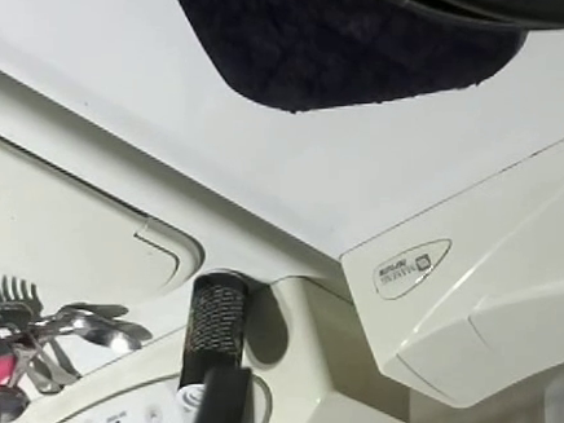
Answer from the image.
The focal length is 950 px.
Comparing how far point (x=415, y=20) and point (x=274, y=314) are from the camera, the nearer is point (x=415, y=20).
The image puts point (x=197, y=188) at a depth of 0.599 m.
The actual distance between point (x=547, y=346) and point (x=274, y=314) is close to 0.196 m.
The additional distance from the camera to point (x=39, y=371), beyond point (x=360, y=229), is 0.163 m.
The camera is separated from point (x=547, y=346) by 0.597 m.
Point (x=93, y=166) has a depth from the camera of 0.575 m.
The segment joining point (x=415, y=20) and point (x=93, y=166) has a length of 0.221 m.
